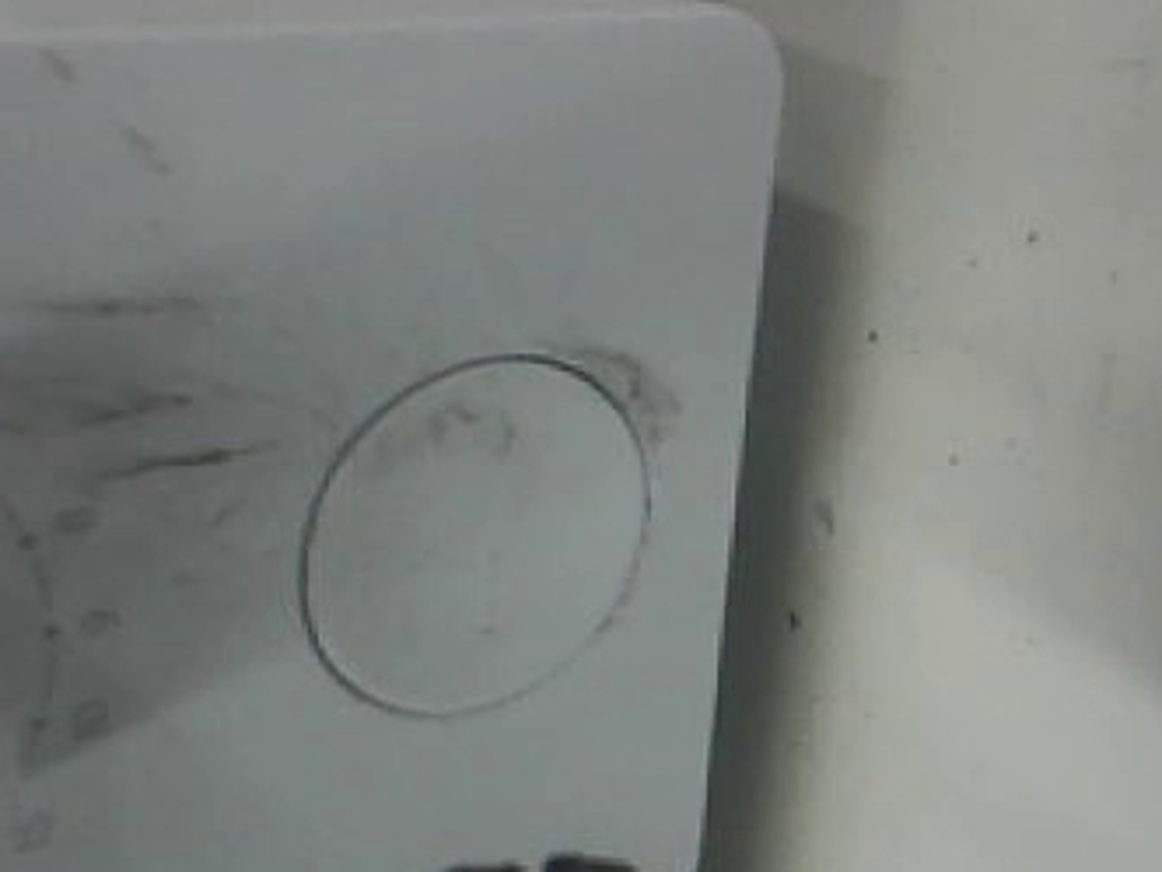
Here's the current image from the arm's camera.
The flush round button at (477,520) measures 3.5cm across.
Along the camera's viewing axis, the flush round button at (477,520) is 15.7cm out.
